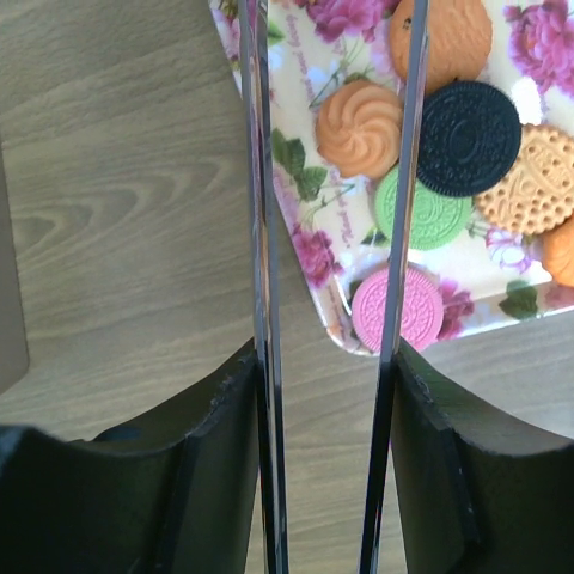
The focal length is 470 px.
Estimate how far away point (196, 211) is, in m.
0.234
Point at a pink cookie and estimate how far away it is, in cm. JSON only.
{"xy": [421, 307], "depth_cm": 22.6}
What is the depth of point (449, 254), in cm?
22.9
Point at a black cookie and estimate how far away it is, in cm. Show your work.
Pixel: (469, 144)
Endpoints: (465, 196), (475, 82)
Size in the image = √((475 − 465)² + (196 − 82)²) = 114 px
Real size ≈ 4.4 cm
Depth = focal length × real size / size in the image = 470 × 4.4 / 114 = 18.1 cm
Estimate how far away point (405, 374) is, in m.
0.111
